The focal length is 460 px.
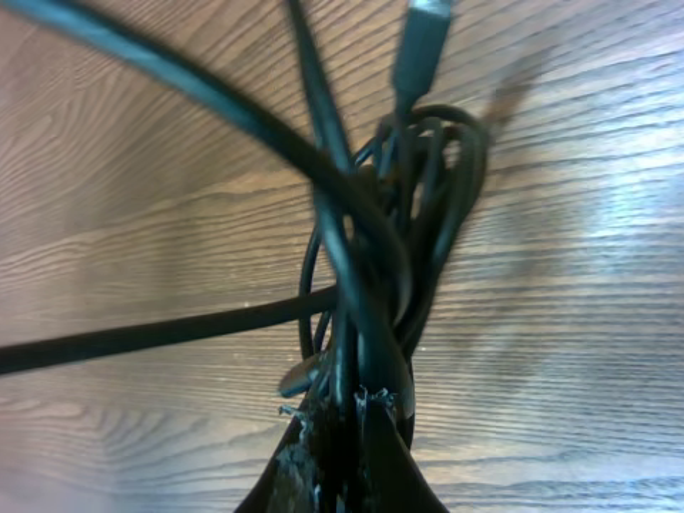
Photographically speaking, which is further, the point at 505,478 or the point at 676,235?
the point at 505,478

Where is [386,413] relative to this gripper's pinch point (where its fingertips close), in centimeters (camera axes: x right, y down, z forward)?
(0.6, -0.5, -0.8)

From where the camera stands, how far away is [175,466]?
37.2cm

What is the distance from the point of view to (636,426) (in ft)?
0.61

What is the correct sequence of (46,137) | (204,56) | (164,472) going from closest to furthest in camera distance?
1. (204,56)
2. (164,472)
3. (46,137)

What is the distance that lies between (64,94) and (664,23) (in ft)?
1.53

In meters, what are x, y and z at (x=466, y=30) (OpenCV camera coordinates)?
(0.059, -0.107, 0.215)

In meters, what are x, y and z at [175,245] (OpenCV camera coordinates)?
(-0.125, -0.008, 0.352)

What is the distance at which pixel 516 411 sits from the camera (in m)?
0.21

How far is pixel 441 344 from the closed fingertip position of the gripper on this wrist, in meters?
0.15

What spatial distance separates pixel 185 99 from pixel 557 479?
1.062ft

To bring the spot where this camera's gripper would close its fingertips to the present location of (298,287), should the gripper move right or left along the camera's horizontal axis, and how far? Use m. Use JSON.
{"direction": "left", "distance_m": 0.029}

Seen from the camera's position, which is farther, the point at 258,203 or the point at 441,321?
the point at 258,203

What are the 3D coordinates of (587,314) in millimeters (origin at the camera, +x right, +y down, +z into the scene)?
(105, 25, 194)

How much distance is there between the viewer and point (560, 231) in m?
0.20

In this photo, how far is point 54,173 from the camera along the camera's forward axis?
1.491 ft

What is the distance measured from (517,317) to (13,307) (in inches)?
21.83

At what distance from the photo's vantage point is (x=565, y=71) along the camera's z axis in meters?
0.19

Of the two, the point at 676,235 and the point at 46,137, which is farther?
the point at 46,137

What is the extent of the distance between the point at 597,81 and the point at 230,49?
225 millimetres

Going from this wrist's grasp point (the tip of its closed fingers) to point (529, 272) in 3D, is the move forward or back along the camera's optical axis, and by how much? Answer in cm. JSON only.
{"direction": "forward", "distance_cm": 11.2}

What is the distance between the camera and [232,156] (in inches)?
12.21

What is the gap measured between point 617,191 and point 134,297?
35.5 cm

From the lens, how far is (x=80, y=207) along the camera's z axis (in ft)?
1.41

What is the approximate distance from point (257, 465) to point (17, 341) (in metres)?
0.38

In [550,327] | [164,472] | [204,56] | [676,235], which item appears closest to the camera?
[676,235]

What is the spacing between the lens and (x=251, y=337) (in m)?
0.31
